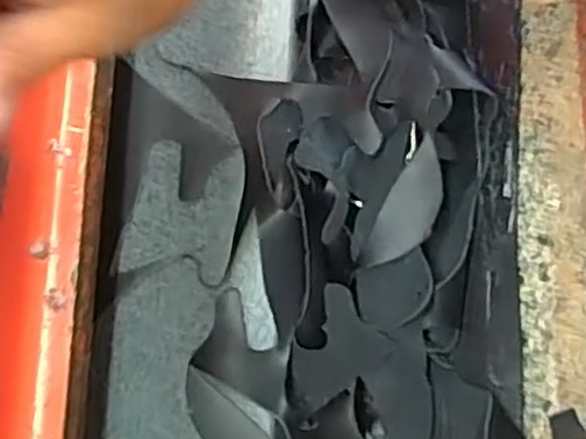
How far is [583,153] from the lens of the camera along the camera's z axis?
1.507 ft

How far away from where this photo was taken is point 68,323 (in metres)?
0.420

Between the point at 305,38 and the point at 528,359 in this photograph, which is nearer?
the point at 528,359

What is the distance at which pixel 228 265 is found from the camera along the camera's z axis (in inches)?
18.56

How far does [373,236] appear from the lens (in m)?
0.456

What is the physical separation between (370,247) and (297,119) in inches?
3.54

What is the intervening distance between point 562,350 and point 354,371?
0.123 metres

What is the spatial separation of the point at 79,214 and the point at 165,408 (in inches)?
4.87

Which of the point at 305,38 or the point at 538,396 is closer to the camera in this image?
the point at 538,396

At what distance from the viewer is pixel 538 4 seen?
478 millimetres

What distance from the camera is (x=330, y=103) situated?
0.466 metres

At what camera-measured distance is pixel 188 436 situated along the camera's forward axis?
1.500ft

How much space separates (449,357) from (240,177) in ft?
0.548

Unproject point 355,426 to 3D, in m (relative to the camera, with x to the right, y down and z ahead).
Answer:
(0.037, 0.123, 0.460)

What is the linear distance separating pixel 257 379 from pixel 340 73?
19.0 cm

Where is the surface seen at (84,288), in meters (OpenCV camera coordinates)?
(-0.112, 0.037, 0.430)

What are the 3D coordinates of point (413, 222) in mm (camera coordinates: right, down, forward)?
(71, 2, 449)

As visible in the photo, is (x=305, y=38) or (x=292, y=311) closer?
(x=292, y=311)

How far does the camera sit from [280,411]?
16.96 inches

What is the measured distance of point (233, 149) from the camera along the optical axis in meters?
0.483

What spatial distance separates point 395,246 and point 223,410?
138 mm
